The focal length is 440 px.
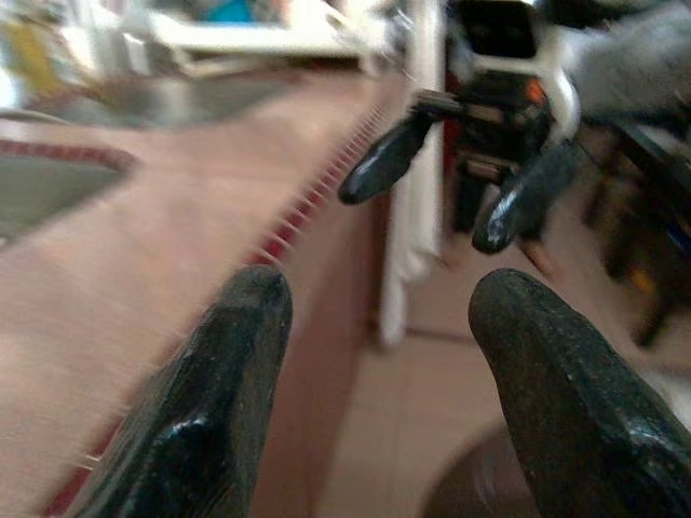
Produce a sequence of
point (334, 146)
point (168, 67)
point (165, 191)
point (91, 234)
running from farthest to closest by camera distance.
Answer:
point (168, 67)
point (334, 146)
point (165, 191)
point (91, 234)

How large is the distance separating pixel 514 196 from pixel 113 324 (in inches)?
7.60

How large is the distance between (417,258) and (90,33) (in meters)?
0.753

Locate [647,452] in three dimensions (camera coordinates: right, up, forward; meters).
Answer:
(0.039, -0.025, 0.055)

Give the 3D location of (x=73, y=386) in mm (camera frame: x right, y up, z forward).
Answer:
(-109, -53, 174)

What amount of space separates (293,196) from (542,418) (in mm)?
300

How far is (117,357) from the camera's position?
189 millimetres

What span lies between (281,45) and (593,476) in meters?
0.903

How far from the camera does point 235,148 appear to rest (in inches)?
18.04

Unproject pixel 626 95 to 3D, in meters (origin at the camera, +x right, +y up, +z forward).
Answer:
(0.174, 0.099, 0.267)

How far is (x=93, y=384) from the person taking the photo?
17.6 centimetres

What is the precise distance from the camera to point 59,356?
0.188 metres

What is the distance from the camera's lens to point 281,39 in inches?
33.04

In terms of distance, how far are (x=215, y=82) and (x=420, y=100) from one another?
27.65 inches

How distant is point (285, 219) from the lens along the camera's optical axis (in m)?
0.316

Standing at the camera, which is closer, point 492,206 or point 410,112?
point 492,206

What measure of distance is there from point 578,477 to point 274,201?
0.996 feet

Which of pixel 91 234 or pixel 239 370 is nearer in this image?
pixel 239 370

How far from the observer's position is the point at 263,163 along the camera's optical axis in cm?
42.0

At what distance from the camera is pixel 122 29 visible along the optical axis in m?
0.823

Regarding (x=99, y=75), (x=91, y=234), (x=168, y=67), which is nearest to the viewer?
(x=91, y=234)

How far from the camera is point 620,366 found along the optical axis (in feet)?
0.217

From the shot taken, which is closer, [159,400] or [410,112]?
[159,400]
